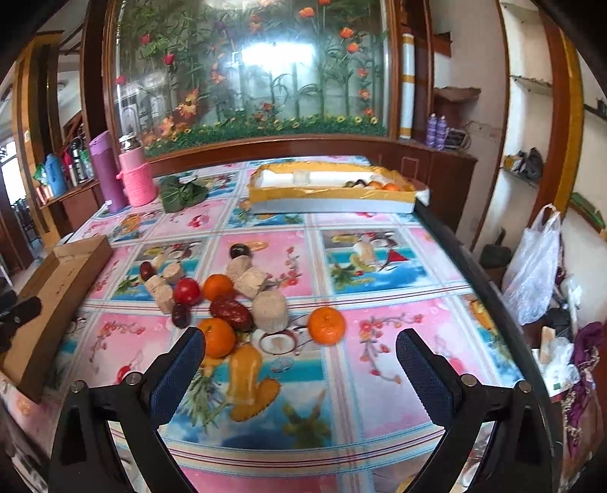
How much distance separates the camera from point (476, 205)?
120.4 cm
What's the depth to point (210, 407)?
14.6 cm
What depth would a depth sensor at the camera report for point (393, 184)?
42.2 cm
Checking: how far is point (476, 205) from point (473, 317)?
148.1 cm
From this vantage point, how far off is point (451, 111)?
105.0 cm
Find the depth of point (149, 142).
112.7 cm
For this image, determine the depth of point (473, 317).
19.9 cm
